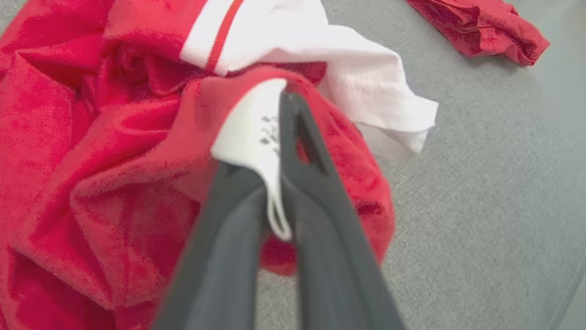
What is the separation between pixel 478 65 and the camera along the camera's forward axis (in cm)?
44.1

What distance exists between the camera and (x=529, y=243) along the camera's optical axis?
346mm

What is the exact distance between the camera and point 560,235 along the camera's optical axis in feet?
1.245

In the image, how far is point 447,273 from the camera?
0.283 m

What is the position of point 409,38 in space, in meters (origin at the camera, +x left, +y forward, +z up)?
(-0.104, 0.402, 0.113)

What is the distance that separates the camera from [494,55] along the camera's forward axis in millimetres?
474

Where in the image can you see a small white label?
(251, 132)

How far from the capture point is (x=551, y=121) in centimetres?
46.5

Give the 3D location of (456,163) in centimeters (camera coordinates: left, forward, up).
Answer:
(-11.7, 33.7, 0.2)

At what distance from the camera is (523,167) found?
1.276ft

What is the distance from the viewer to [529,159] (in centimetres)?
40.0
